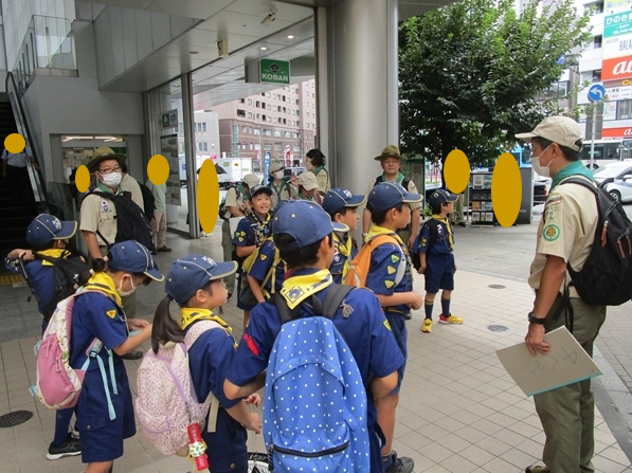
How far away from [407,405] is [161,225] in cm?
848

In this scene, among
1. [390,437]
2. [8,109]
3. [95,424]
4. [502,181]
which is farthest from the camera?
[8,109]

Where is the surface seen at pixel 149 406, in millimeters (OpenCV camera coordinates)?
(-675, 692, 2006)

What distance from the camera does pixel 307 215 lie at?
5.53ft

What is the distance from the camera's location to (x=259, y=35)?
8045mm

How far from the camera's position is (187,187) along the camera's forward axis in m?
12.2

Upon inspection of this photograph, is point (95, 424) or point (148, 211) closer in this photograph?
point (95, 424)

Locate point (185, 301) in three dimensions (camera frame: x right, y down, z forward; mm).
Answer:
(-555, 275, 2102)

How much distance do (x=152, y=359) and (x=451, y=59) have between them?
12974 mm

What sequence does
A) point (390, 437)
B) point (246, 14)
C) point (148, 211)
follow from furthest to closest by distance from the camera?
point (148, 211) > point (246, 14) > point (390, 437)

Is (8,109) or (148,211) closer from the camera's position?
(148,211)

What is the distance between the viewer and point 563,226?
2.49 metres

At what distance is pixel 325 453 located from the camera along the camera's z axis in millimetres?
1507

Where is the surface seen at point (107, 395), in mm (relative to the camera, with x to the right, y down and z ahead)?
(-1041, 792, 2462)

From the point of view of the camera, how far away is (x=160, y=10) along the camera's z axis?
6.57 metres

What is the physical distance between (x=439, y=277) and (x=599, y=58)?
140 feet

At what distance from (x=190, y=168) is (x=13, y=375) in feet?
25.8

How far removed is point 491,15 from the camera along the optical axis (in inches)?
515

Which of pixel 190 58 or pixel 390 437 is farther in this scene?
pixel 190 58

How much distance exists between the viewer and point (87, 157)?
12.2 metres

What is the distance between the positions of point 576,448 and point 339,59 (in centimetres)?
500

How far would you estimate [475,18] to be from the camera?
43.9 feet

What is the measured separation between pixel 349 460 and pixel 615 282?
5.73 feet
